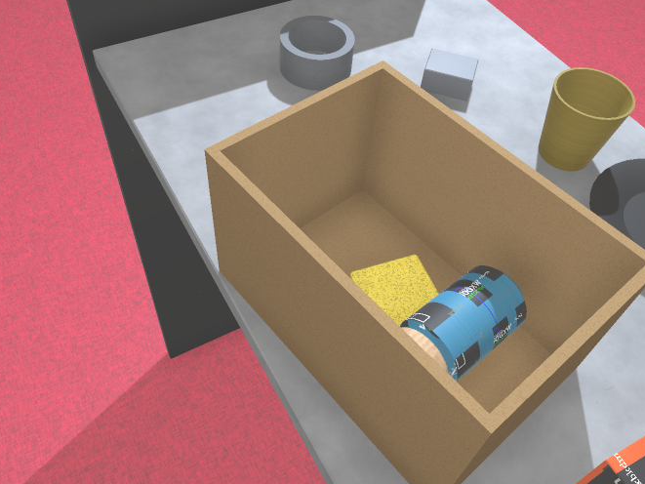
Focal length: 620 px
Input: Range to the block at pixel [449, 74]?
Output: 0.799 metres
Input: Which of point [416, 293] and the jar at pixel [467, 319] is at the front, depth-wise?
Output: The jar at pixel [467, 319]
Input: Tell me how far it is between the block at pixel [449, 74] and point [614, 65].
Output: 1.999 metres
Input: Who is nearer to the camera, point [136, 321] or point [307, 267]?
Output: Point [307, 267]
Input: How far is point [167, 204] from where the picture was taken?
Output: 1.155 metres
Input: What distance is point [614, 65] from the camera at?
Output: 2.460 metres
